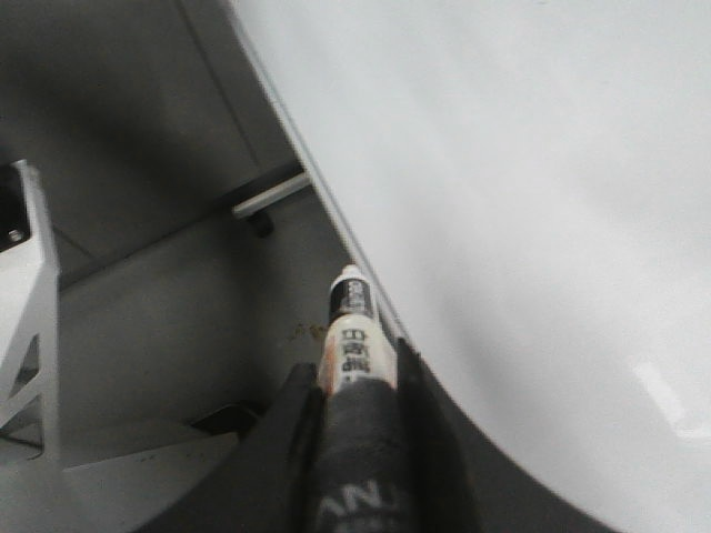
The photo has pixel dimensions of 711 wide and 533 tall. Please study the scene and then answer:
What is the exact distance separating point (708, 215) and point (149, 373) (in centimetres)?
112.6

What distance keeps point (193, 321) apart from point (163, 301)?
0.090 metres

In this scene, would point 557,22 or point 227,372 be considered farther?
point 227,372

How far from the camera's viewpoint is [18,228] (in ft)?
1.553

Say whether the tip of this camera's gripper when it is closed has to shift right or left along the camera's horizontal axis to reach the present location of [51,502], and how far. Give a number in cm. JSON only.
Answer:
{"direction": "left", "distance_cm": 29.5}

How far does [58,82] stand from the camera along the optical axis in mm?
759

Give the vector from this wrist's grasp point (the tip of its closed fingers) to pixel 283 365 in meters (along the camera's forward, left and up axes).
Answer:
(1.028, 0.146, -0.203)

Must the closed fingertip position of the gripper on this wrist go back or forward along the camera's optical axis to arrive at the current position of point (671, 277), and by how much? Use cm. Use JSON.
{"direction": "forward", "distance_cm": 15.2}

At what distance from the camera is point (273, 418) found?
0.089 metres

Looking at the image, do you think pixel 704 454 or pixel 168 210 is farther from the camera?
pixel 168 210

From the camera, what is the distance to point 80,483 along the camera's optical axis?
1.885 ft

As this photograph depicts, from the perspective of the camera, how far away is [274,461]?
0.077 m

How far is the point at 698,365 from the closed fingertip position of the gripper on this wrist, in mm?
220

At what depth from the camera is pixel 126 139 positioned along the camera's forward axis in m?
0.911

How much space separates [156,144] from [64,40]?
261mm

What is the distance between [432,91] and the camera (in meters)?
0.387

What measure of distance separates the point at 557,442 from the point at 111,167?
2.815 ft

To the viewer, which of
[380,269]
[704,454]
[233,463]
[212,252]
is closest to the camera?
[233,463]

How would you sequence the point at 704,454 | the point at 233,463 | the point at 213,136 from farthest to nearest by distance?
the point at 213,136
the point at 704,454
the point at 233,463

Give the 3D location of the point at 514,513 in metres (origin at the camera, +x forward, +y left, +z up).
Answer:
(0.062, -0.018, -0.029)

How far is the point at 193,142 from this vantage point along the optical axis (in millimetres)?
999

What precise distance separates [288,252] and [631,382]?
3.276 ft

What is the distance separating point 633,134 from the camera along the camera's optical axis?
275 mm

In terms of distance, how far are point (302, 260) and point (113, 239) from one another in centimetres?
39.6

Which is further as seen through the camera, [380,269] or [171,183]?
[171,183]

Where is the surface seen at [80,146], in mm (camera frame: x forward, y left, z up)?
(874, 430, 171)

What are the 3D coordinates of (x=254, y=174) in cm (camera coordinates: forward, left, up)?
(117.2, 20.8, 16.9)
